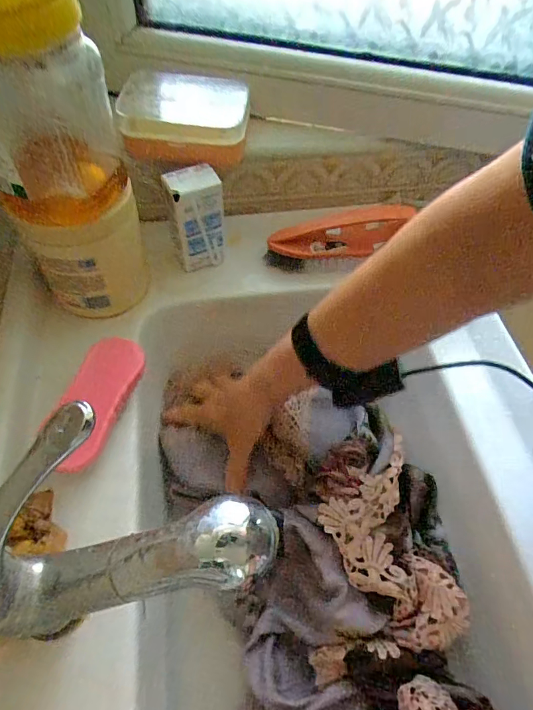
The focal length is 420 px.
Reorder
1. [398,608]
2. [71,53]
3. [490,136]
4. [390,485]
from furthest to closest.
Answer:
[490,136] → [390,485] → [398,608] → [71,53]

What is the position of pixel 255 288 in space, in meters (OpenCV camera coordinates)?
(-0.013, -0.079, 0.496)

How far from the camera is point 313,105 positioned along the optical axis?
453mm

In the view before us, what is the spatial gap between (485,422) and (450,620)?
0.178m

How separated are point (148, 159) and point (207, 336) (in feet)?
0.675

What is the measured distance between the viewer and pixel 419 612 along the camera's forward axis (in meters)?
0.350

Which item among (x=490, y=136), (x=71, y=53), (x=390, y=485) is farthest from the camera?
(x=490, y=136)

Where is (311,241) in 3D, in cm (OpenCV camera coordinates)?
(5.3, -13.2, 48.2)

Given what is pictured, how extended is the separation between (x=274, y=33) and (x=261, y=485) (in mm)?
470

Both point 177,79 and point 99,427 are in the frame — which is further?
point 177,79

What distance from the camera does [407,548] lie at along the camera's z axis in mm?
387

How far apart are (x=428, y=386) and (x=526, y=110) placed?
0.304 metres

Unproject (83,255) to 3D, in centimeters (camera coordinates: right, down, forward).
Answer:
(-16.6, -9.0, 37.7)

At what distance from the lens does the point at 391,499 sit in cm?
39.3

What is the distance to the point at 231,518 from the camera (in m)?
0.242

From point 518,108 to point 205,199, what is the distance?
33.6cm

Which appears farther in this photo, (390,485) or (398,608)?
(390,485)

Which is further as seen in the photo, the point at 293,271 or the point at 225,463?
the point at 293,271

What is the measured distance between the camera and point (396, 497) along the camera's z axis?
0.405 metres

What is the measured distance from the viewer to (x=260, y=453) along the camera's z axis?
1.426 ft

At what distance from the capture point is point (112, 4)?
0.426 m

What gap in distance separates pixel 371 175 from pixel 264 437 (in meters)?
0.340

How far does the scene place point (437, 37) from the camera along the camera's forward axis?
0.414 metres
